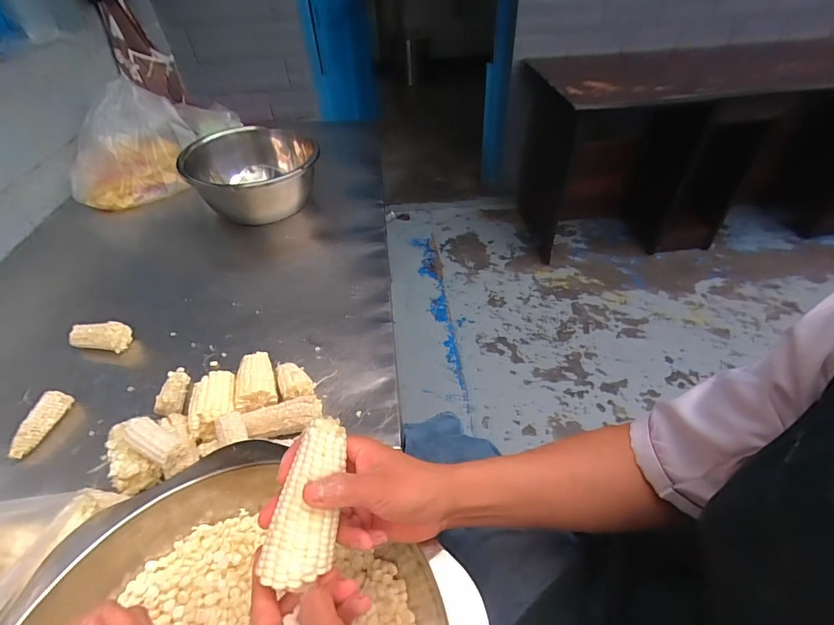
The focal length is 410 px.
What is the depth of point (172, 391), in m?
0.588
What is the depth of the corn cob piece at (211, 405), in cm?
56.4
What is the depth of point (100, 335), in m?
0.659
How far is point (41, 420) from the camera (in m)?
0.552
